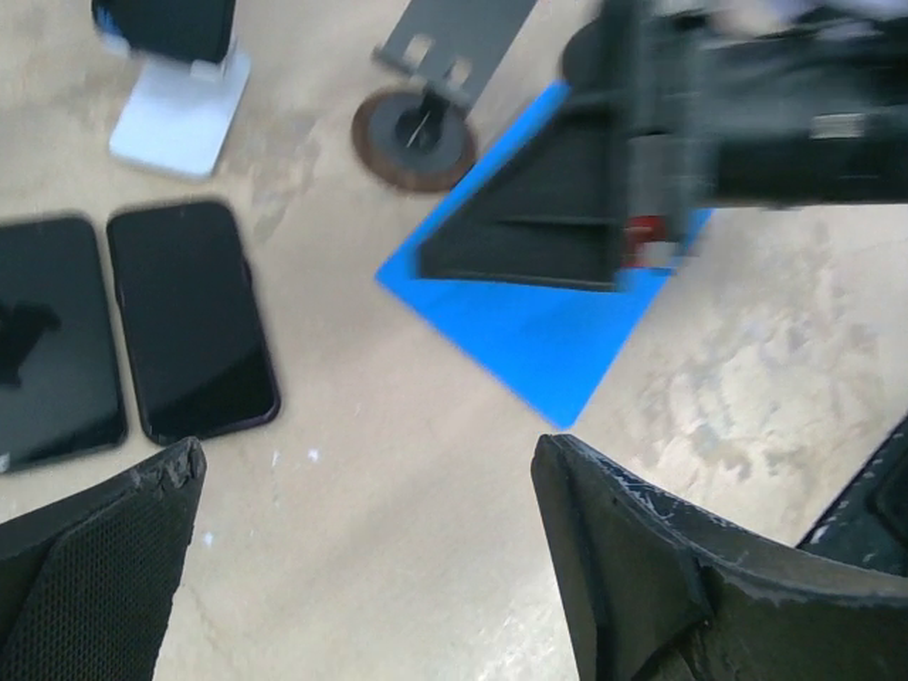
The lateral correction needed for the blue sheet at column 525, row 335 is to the right.
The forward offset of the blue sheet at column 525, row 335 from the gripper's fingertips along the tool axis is 0.197 meters.
